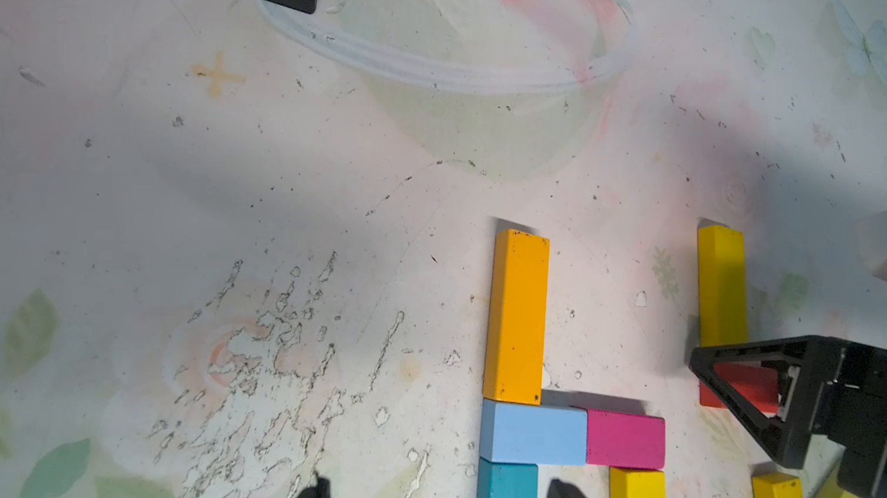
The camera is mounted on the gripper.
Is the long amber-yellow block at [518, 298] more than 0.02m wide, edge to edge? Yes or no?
Yes
